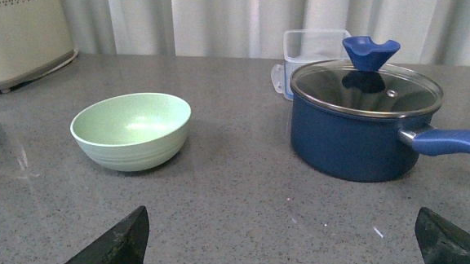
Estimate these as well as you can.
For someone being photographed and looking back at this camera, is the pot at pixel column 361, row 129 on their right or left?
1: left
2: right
1
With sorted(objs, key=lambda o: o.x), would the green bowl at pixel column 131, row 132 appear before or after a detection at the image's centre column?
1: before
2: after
1
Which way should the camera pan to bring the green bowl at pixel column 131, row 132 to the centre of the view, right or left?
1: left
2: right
1
